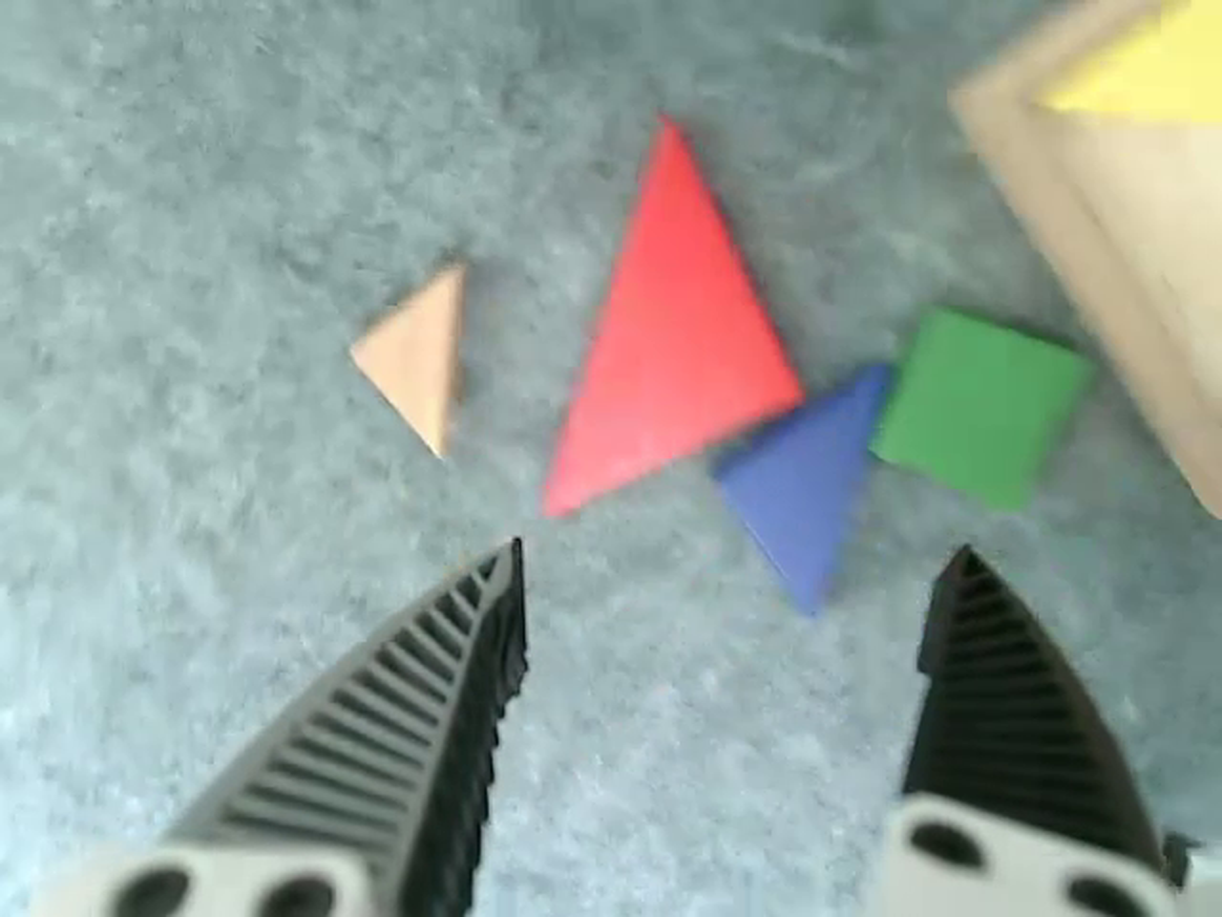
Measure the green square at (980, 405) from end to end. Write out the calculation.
Actual size ≈ 3.7 cm
Edges: (948, 483), (1013, 330)
Apparent size = √((1013 − 948)² + (483 − 330)²) = 166 px
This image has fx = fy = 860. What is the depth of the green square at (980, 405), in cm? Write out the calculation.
Depth = focal length × actual size / apparent size = 860 × 3.7 / 166 = 19.2 cm
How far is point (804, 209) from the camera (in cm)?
19.2
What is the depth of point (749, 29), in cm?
18.1
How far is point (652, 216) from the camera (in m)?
0.188
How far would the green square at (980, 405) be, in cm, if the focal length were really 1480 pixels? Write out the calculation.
Depth = focal length × actual size / apparent size = 1480 × 3.7 / 166 = 33.0 cm
